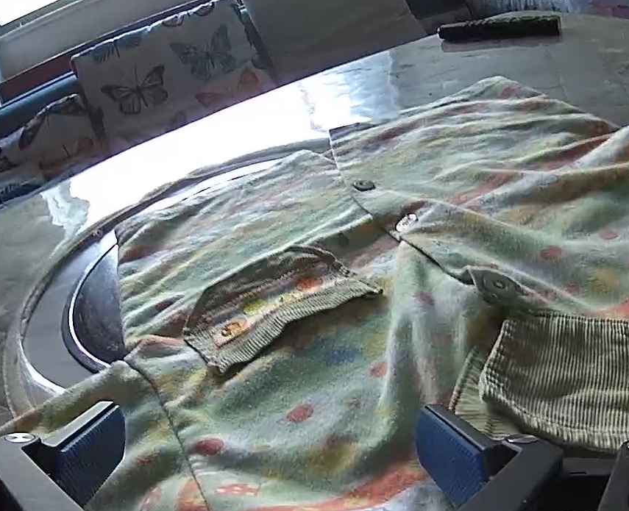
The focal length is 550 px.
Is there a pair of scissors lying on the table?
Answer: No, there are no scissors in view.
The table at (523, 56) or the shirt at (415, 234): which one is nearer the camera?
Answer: The shirt is closer to the camera.
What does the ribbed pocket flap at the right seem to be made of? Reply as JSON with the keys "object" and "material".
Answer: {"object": "pocket flap", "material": "corduroy fabric"}
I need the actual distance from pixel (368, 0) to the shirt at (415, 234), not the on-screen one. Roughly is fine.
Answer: ~183 cm
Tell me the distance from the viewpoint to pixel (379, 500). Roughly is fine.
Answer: Somewhere near 14 cm.
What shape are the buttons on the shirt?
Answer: The buttons are round.
